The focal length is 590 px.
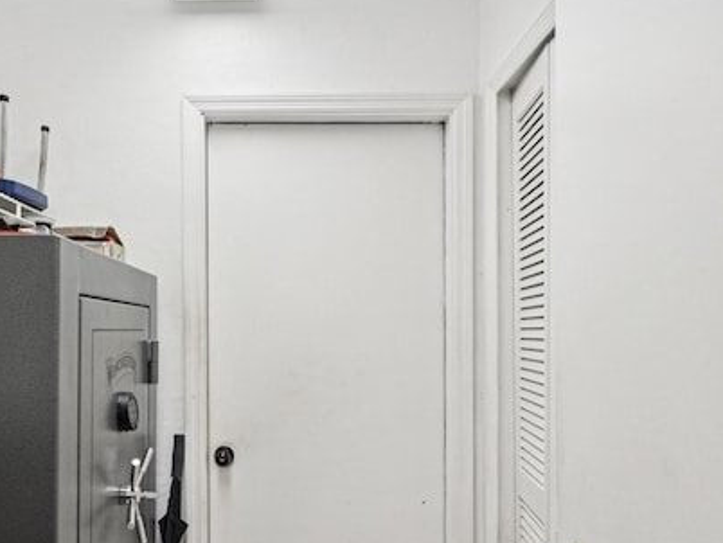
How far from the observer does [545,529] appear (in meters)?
1.39

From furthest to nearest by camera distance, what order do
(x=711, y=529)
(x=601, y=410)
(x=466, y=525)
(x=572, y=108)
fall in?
1. (x=466, y=525)
2. (x=572, y=108)
3. (x=601, y=410)
4. (x=711, y=529)

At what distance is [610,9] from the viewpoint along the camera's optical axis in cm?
89

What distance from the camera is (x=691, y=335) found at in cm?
66

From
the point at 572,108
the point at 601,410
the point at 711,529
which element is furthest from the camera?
the point at 572,108

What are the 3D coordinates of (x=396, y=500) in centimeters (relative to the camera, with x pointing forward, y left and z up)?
(186, -11, -74)

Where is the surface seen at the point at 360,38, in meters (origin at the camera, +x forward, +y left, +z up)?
(1.94, 0.02, 0.71)

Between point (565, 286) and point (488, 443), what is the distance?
0.94 m

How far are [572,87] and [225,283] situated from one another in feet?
3.89

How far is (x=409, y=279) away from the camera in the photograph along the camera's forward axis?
194 cm

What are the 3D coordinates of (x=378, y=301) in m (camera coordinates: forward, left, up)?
(1.92, -0.05, -0.10)

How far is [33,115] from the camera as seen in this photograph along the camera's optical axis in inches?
70.2

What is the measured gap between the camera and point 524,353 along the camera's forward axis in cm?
166

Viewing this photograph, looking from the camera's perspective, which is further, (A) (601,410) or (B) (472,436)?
(B) (472,436)

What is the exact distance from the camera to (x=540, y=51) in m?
1.57

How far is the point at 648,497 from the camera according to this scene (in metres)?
0.71

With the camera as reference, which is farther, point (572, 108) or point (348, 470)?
point (348, 470)

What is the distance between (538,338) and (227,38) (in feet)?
4.22

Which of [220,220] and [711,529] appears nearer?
[711,529]

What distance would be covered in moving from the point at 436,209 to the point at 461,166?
15 centimetres

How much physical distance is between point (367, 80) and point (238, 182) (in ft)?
1.68

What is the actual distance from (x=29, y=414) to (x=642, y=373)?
2.88ft

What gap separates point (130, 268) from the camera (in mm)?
1401
